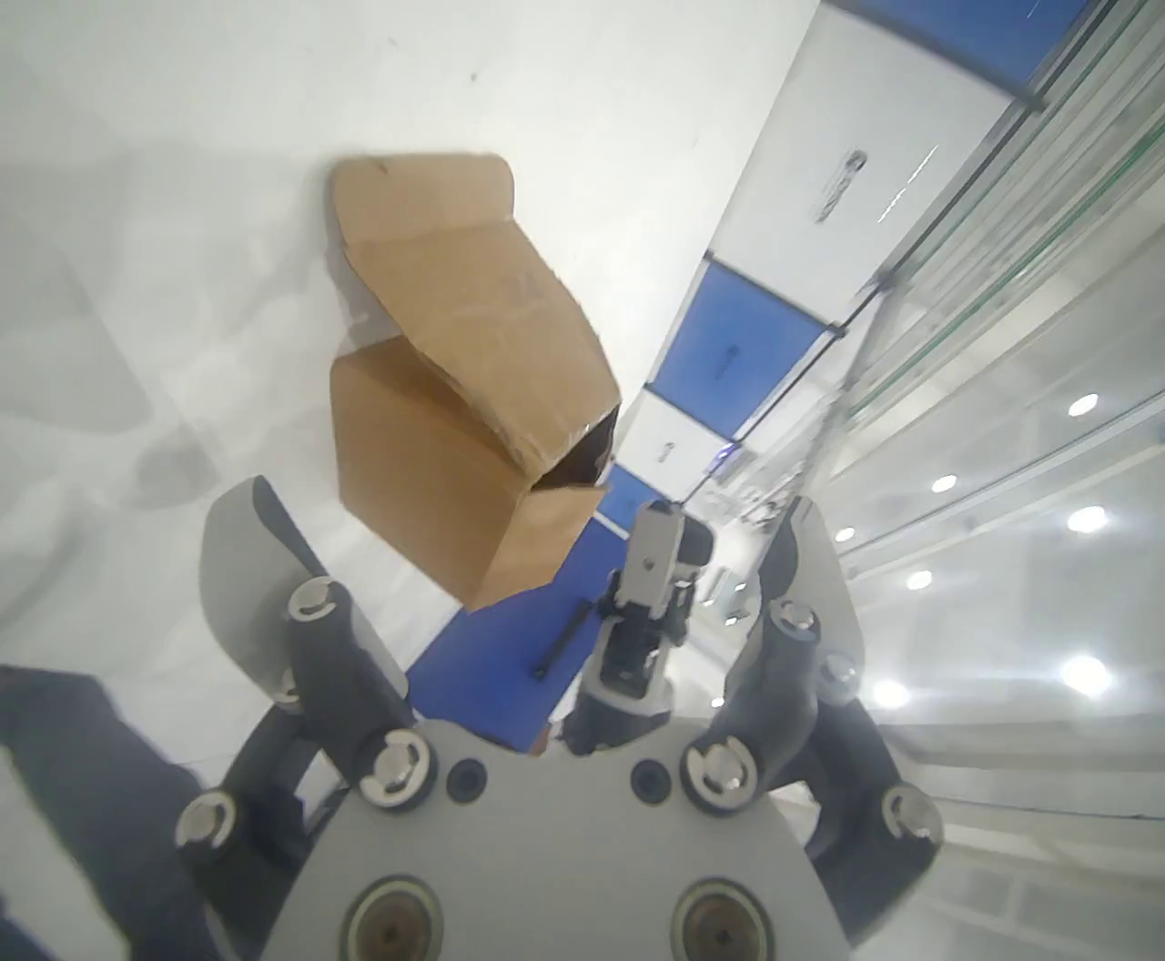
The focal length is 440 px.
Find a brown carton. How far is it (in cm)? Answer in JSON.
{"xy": [475, 425], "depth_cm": 14.2}
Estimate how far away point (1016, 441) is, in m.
4.16
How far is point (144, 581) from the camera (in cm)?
13.2
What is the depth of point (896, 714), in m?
4.69
